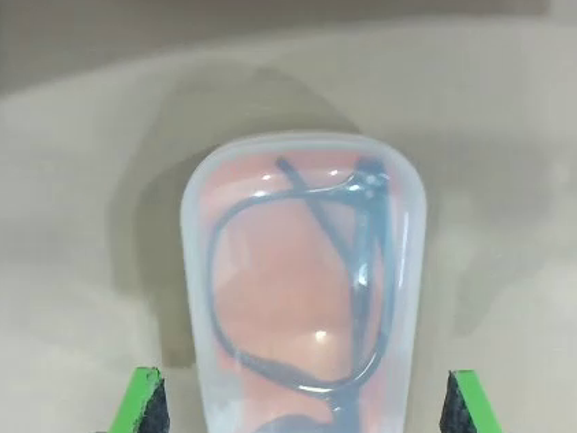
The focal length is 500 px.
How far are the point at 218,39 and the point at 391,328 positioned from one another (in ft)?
0.33

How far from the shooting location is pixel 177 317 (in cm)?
14.8

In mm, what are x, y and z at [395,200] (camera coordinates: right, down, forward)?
(30, -5, 140)

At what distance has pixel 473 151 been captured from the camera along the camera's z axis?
139mm

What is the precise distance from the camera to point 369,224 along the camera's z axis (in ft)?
0.46

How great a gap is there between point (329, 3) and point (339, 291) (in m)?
0.08

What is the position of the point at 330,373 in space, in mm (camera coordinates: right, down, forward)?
(13, 50, 152)

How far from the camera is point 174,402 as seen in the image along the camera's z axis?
0.16m

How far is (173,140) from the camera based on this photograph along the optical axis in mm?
131

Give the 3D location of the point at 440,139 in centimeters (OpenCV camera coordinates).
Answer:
(4.3, -2.3, 13.7)

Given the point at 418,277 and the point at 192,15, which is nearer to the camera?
the point at 192,15

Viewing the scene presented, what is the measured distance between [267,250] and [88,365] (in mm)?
73

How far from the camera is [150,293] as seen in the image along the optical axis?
144 mm

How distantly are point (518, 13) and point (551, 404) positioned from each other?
152 mm

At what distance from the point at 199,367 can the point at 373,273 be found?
63 mm

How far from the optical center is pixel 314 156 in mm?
133

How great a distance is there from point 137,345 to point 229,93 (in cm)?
8.3

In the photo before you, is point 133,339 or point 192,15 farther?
point 133,339

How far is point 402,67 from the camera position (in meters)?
0.13

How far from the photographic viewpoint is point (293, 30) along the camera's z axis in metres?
0.12
